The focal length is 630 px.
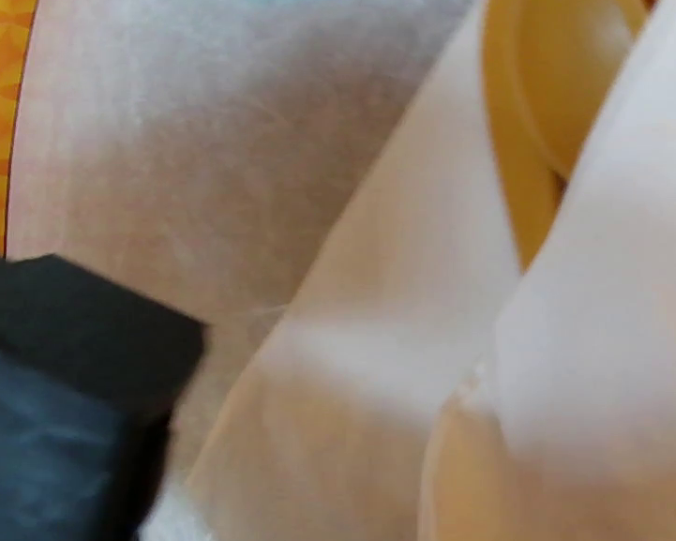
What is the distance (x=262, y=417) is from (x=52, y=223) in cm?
25.7

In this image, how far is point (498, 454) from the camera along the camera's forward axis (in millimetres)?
97

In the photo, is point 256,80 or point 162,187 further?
point 162,187

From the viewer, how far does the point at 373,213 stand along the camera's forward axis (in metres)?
0.13

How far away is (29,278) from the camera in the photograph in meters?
0.08

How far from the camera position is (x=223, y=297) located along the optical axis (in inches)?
7.14

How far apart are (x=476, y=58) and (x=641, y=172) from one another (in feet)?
0.15

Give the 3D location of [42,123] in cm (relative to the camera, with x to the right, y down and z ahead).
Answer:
(-21.2, -10.6, 39.7)

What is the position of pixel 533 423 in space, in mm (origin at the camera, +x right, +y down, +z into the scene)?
(30, 24, 92)

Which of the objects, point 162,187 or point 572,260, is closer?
point 572,260

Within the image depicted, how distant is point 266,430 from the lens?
15.9 cm

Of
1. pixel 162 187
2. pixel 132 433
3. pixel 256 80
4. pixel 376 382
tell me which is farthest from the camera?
pixel 162 187

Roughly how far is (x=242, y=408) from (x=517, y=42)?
120mm

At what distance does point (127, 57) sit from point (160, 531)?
0.20 m

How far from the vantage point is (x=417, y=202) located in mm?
120

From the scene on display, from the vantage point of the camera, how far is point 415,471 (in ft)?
0.39

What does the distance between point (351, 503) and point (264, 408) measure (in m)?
0.04

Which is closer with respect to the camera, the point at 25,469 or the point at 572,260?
the point at 25,469

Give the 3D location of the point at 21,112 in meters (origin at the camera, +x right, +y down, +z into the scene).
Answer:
(-0.283, -0.141, 0.484)

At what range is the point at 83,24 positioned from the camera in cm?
33.0

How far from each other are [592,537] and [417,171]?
74mm

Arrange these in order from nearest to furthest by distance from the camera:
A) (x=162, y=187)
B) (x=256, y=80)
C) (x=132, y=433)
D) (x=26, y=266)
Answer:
(x=132, y=433)
(x=26, y=266)
(x=256, y=80)
(x=162, y=187)

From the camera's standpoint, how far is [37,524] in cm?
5.9
